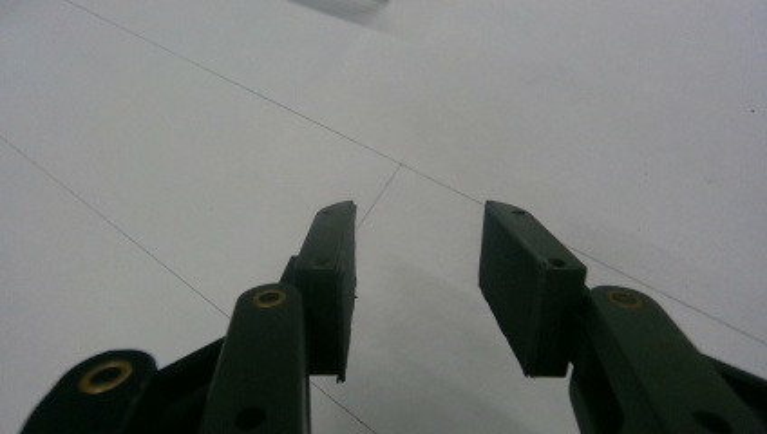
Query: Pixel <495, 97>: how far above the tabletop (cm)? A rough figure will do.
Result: It's 0 cm up.
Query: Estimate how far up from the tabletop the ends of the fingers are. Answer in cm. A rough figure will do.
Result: The tips are 4 cm up.
